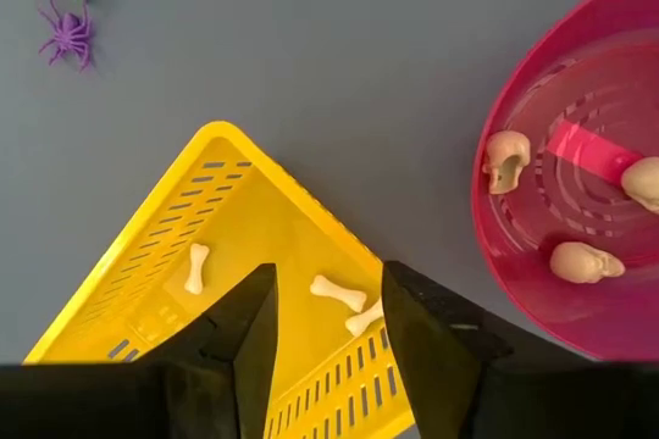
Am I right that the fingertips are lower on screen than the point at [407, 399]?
no

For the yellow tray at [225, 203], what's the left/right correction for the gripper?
left: 4.2 cm

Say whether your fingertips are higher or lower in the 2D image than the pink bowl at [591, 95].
lower

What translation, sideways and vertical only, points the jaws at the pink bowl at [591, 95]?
right: 9.6 cm, then up: 4.7 cm

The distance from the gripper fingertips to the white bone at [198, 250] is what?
roughly 9.5 cm

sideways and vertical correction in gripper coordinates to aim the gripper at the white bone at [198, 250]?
left: 5.5 cm, then down: 2.4 cm

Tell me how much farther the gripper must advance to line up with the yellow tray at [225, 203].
roughly 7.7 cm

